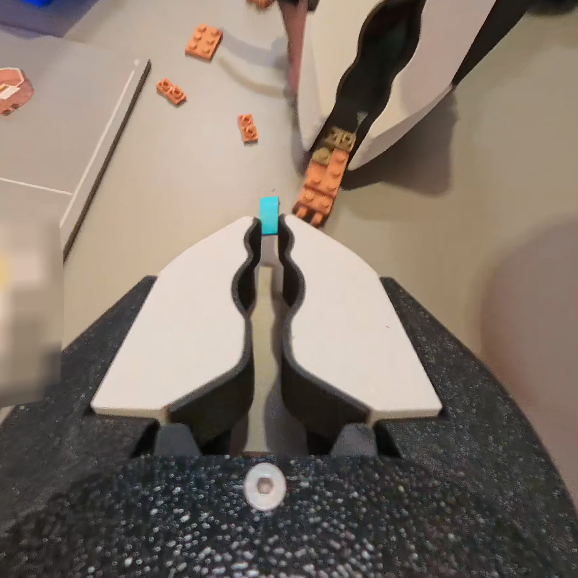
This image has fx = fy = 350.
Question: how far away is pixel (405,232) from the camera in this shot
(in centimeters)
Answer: 18.3 cm from the camera.

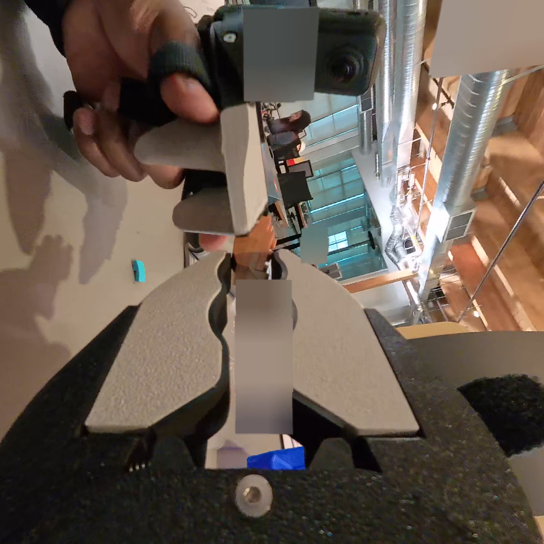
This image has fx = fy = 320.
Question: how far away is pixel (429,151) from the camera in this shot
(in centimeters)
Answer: 509.1 cm from the camera.

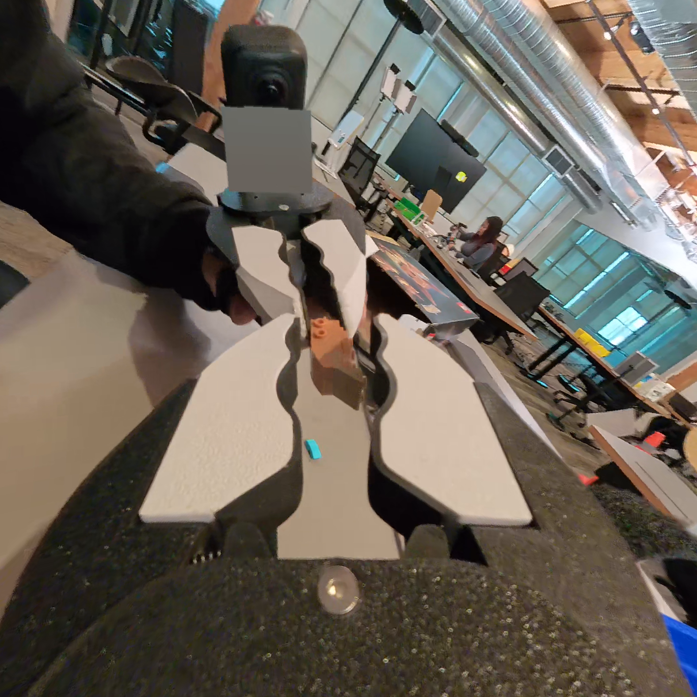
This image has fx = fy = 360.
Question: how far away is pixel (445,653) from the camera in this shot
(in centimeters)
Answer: 4.5 cm from the camera.

